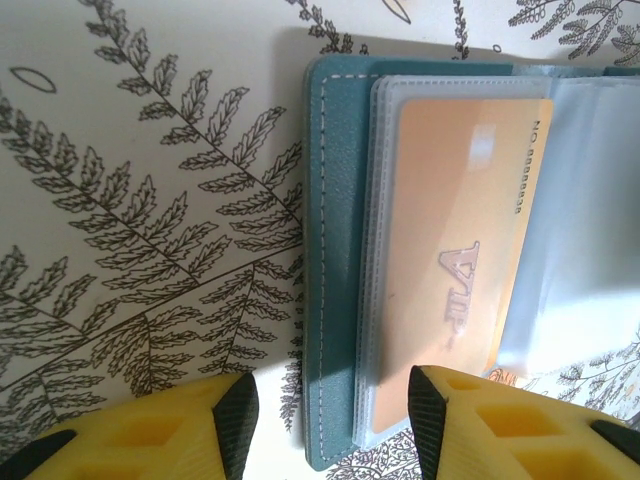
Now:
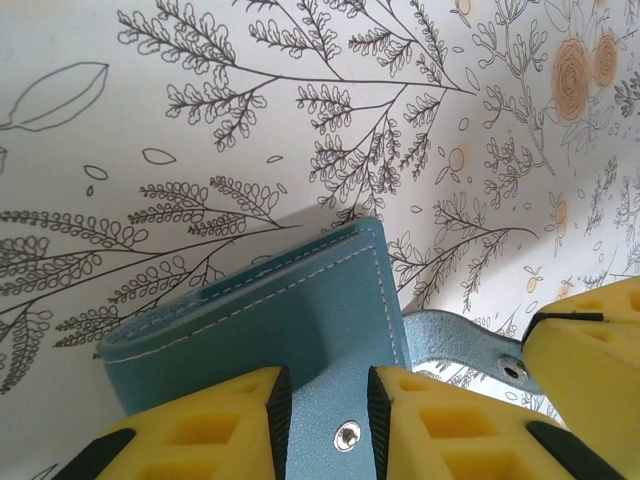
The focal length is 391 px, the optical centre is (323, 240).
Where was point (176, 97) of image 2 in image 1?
out of view
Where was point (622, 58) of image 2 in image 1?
out of view
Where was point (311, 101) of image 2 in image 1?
out of view
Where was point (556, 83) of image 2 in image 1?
out of view
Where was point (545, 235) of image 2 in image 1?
out of view
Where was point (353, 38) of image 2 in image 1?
out of view
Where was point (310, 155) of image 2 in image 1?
out of view
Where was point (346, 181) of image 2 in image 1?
out of view
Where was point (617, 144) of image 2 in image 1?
out of view
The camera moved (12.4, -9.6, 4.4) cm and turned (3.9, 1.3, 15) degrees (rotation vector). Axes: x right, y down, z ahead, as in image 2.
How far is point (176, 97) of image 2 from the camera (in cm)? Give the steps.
In image 1: out of view, so can't triangulate
Depth by eye ≈ 8.8 cm
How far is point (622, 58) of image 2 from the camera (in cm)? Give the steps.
In image 1: out of view, so can't triangulate
Depth by eye ≈ 22.2 cm
